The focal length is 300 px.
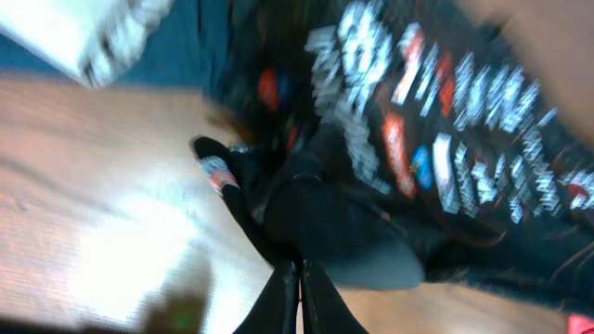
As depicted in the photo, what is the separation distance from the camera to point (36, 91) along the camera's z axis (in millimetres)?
287

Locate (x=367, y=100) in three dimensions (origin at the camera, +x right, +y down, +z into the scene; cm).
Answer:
(7.3, -7.2, 32.6)

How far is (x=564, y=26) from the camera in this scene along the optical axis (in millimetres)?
452

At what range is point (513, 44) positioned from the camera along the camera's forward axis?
1.386 feet

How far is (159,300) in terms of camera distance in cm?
33.6

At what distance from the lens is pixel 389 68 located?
0.335 metres

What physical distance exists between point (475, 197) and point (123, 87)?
41.4cm

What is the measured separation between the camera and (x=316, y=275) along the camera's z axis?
7.8cm

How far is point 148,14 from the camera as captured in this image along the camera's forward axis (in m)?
0.258

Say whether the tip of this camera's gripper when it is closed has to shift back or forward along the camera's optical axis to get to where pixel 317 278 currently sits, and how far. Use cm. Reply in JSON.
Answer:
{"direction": "back", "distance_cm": 1.9}

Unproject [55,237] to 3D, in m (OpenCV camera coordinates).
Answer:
(-0.248, 0.072, 0.303)

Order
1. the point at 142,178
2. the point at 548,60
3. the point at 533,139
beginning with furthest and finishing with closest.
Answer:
1. the point at 548,60
2. the point at 533,139
3. the point at 142,178

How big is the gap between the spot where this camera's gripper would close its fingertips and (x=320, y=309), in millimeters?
34

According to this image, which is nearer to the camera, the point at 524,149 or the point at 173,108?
the point at 173,108

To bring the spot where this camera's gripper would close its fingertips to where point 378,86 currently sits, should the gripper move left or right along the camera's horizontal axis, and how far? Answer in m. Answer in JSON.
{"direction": "right", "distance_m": 0.088}

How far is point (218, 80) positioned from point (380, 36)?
7.16 inches

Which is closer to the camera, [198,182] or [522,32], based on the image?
[198,182]

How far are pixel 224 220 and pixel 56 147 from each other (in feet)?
0.596

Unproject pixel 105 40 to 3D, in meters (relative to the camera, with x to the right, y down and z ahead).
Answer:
(-0.155, -0.102, 0.238)

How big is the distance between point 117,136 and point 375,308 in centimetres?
38.3

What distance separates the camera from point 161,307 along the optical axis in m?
0.337

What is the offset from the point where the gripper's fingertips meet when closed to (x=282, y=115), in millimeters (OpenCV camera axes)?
(-16, -86, 207)

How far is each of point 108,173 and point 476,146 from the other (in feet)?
1.394

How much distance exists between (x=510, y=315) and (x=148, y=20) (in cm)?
63.9

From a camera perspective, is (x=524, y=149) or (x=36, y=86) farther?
(x=524, y=149)

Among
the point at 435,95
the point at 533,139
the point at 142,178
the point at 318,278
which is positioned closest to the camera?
the point at 318,278

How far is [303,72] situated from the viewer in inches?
12.05
